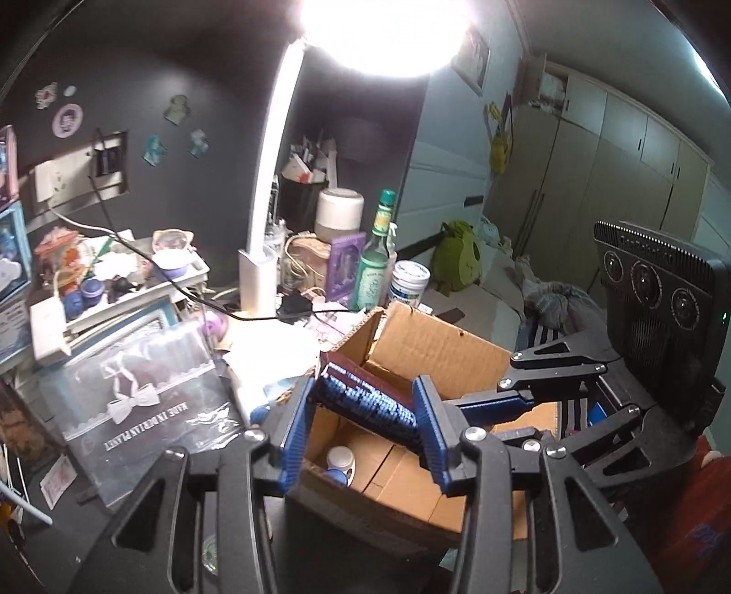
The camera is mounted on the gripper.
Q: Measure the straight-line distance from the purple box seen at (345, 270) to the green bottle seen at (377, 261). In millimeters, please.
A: Around 107 mm, point to point.
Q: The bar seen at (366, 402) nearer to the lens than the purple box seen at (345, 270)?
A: yes
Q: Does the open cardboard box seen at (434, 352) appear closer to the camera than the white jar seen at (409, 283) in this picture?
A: yes
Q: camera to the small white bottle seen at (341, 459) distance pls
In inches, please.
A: It's 10.9 in away.
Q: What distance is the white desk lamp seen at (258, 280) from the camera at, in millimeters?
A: Around 392 mm.
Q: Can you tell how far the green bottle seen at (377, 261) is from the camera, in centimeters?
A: 45.5 cm, roughly.
